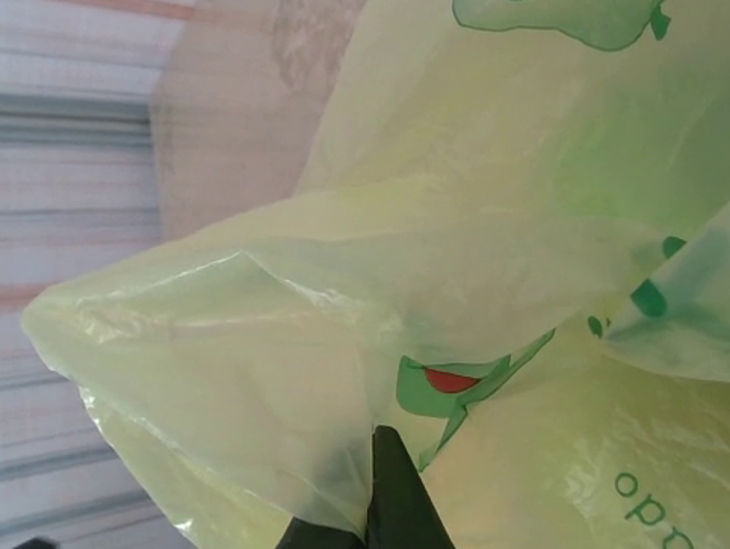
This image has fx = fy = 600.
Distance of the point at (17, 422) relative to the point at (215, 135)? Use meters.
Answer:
around 0.487 m
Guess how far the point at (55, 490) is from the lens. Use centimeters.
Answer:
around 79.3 cm
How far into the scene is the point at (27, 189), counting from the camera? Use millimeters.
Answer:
around 819 mm
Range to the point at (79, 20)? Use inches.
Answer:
around 25.3 in
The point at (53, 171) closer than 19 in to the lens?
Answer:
nope
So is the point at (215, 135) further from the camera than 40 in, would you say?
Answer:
nope
